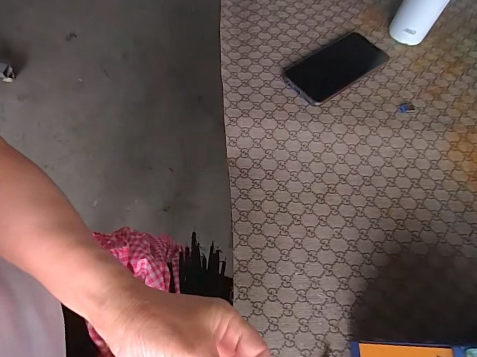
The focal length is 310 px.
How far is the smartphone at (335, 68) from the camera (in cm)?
44.4
